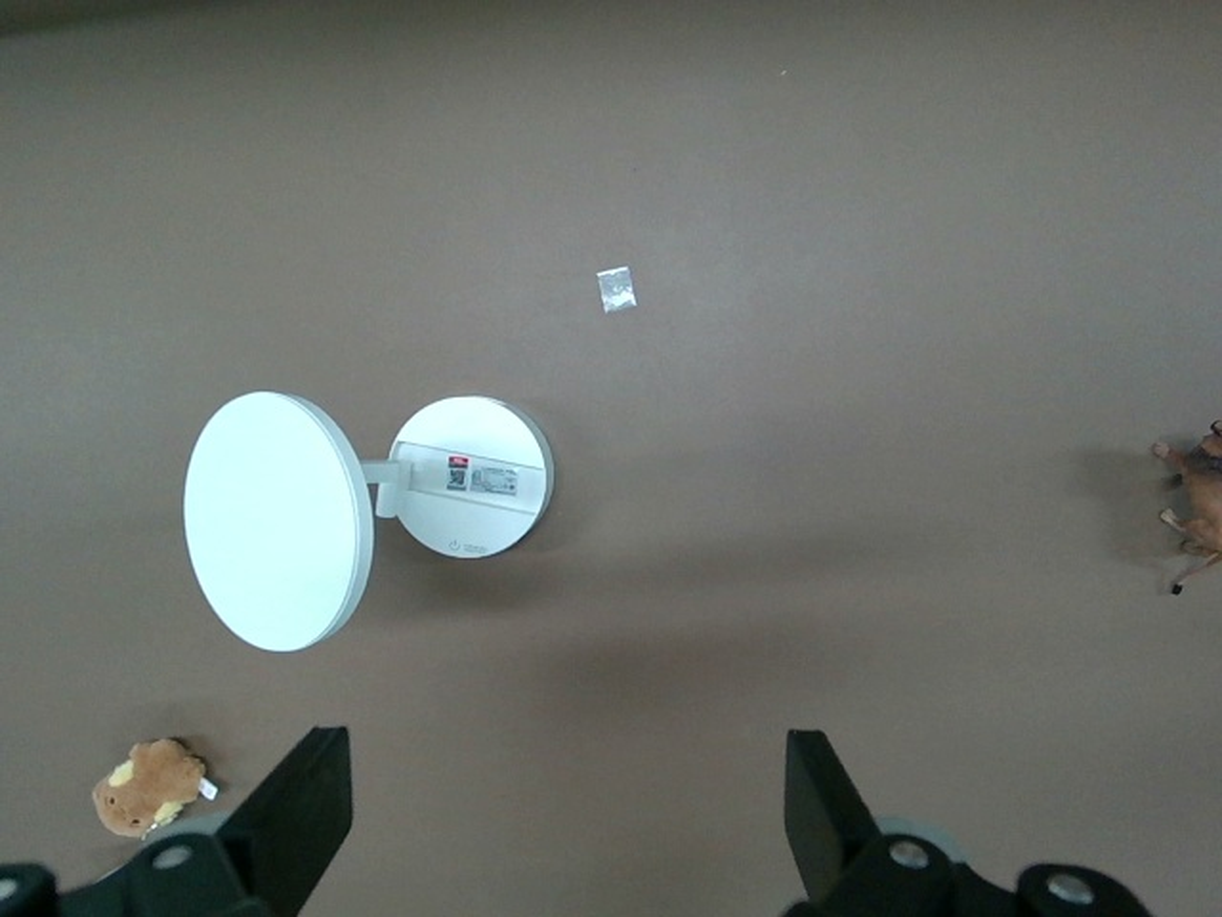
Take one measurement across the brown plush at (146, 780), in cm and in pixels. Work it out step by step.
Actual size ≈ 6.2 cm
Edge pixels: (129, 752), (169, 819)
Size in the image = √((169 - 129)² + (819 - 752)²) = 78 px
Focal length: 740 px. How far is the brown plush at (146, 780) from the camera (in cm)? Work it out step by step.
Depth = focal length · actual size / size in the image = 740 · 6.2 / 78 = 58.8 cm
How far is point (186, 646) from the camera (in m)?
0.599
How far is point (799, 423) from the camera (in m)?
0.548
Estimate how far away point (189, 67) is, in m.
0.553
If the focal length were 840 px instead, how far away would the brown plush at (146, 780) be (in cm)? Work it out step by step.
Depth = focal length · actual size / size in the image = 840 · 6.2 / 78 = 66.8 cm
